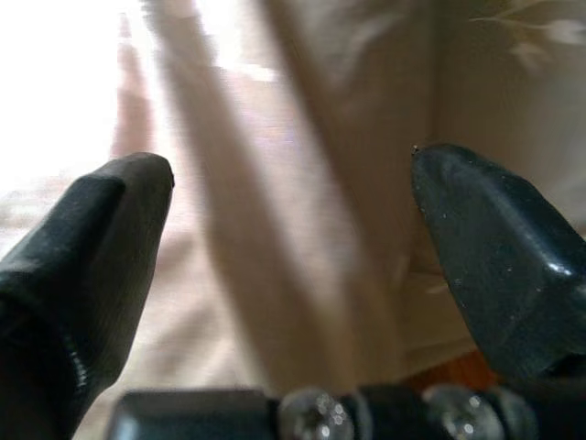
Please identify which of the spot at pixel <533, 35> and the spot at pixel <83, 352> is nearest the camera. The spot at pixel <83, 352>
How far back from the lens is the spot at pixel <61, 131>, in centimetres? 13.0 centimetres
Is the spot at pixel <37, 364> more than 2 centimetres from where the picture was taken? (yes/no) Yes
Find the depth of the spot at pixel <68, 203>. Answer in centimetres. 6.5 centimetres
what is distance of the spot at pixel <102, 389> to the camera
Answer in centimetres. 6.6 centimetres
